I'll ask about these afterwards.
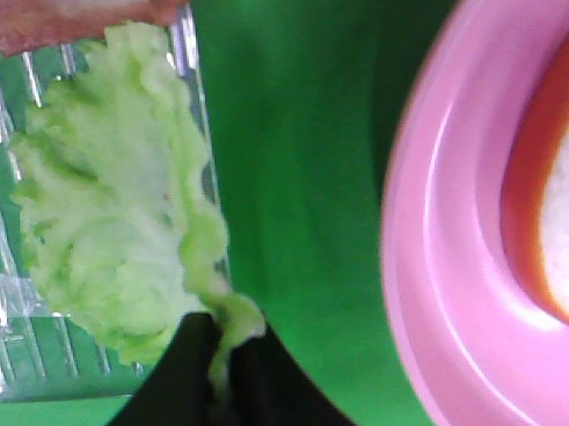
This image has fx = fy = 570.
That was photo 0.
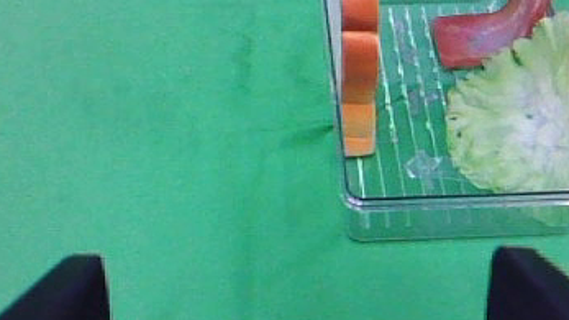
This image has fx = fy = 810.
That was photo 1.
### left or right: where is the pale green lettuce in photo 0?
left

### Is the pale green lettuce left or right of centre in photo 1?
right

